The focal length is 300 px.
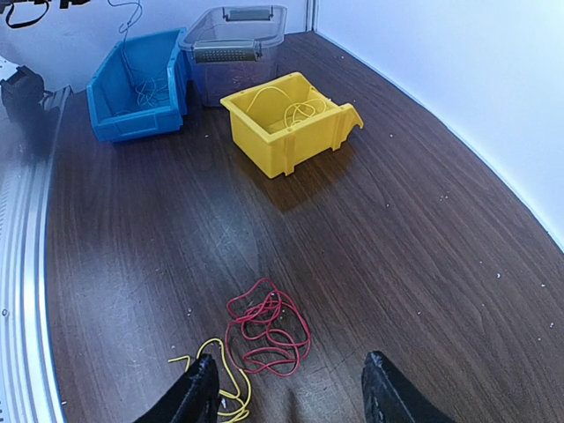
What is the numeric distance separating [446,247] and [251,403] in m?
0.292

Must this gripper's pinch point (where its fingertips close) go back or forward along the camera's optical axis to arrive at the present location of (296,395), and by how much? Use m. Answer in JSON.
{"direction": "forward", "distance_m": 0.152}

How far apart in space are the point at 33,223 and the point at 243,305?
0.360 m

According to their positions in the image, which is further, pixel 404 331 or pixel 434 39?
pixel 434 39

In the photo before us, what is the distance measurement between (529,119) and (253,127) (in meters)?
0.435

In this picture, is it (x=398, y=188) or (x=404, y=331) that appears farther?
(x=398, y=188)

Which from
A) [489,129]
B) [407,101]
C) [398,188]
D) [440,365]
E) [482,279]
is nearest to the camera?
[440,365]

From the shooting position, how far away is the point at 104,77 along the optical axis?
420 millimetres

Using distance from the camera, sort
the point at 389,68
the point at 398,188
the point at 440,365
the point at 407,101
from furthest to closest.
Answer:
the point at 389,68 > the point at 407,101 > the point at 398,188 > the point at 440,365

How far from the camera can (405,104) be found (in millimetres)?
539

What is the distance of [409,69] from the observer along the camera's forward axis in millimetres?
561

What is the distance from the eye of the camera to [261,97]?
422 mm

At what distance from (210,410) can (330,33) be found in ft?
2.937

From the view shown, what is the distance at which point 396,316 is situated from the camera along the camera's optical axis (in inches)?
11.49

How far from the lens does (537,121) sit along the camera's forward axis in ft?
1.131

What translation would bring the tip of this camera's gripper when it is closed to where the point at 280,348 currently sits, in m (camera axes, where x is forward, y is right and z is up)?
(0.180, -0.007, -0.081)

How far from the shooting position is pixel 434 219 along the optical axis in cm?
37.0

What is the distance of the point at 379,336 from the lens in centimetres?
28.0

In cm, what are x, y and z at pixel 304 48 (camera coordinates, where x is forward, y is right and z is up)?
(68.2, 4.6, 40.6)

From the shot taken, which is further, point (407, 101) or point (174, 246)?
point (407, 101)

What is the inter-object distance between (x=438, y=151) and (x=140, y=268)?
0.479 m

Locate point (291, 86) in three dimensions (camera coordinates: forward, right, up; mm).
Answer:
(444, 8, 193)

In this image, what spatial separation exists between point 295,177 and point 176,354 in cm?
26.9

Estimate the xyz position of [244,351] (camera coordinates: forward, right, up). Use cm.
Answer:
(27.0, -4.1, -13.9)

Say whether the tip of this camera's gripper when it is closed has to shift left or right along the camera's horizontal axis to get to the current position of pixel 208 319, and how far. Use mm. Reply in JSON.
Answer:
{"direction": "left", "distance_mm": 82}

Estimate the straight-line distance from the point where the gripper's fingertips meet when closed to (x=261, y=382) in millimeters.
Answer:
195

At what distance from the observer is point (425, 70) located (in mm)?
526
